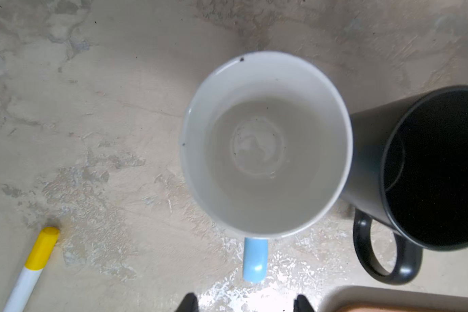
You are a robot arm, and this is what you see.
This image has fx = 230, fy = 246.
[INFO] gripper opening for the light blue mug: 8.2 centimeters.
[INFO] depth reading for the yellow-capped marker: 21.3 centimeters.
